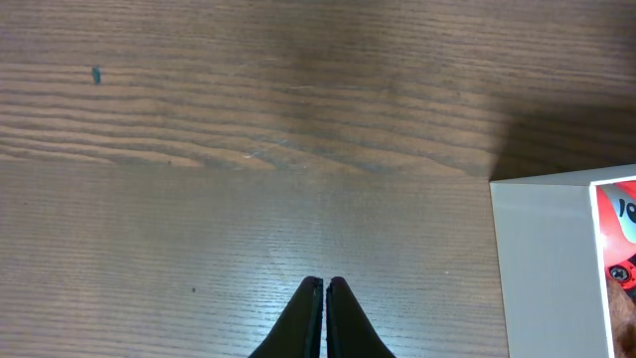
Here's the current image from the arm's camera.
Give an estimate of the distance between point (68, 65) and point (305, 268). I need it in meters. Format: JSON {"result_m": 0.264}
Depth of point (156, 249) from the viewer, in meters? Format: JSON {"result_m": 0.270}
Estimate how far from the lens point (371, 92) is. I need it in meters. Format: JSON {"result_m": 0.273}
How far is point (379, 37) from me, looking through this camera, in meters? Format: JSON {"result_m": 0.273}
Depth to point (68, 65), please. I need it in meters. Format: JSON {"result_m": 0.269}
